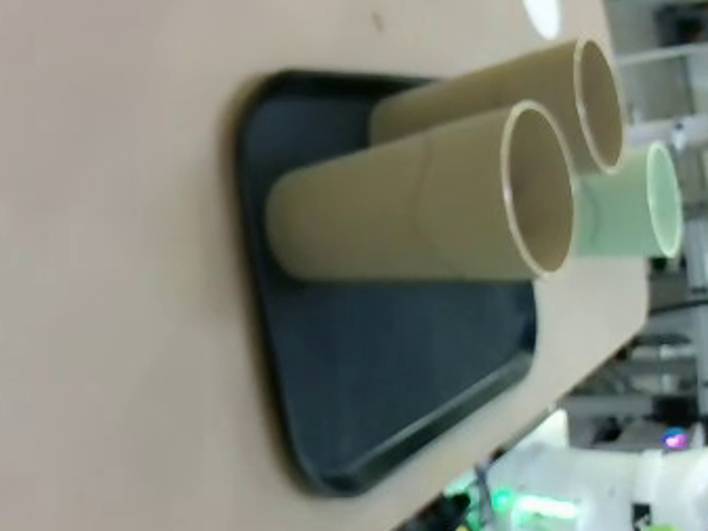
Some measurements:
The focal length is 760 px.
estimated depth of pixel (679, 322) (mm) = 2183
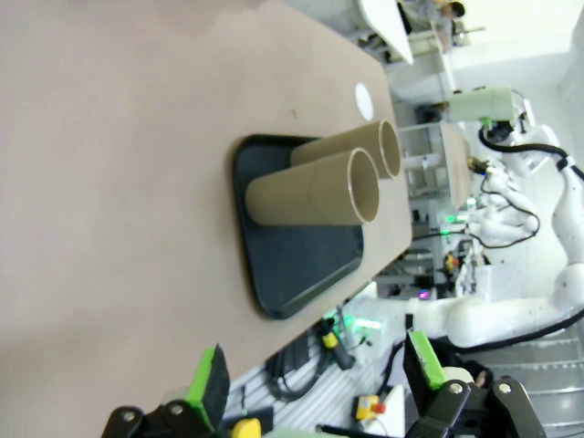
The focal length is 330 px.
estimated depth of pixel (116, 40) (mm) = 286
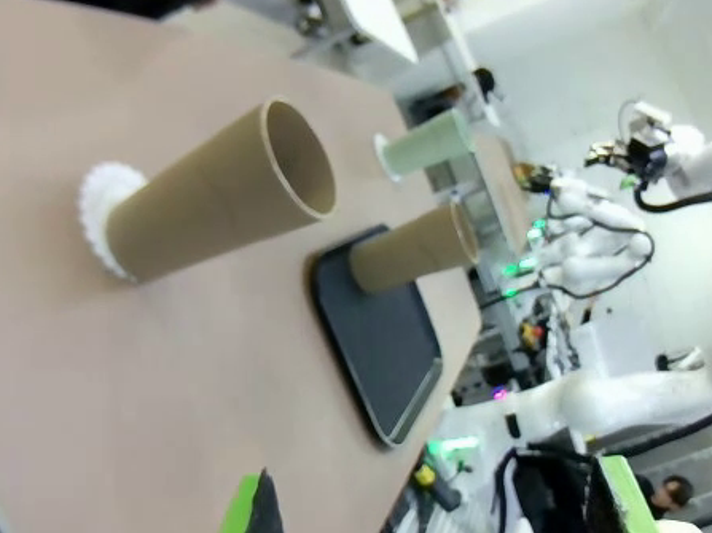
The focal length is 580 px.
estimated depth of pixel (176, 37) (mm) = 574
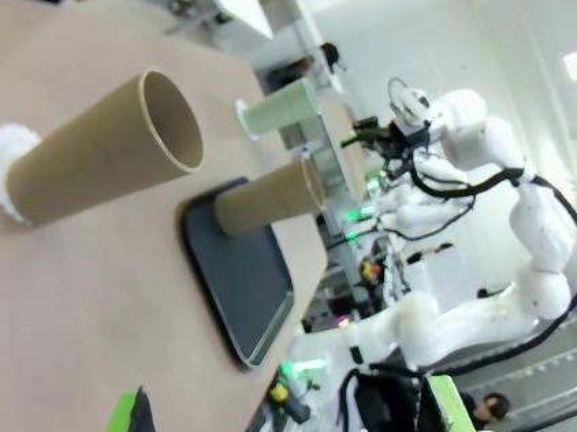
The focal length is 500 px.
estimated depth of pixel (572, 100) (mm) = 3692
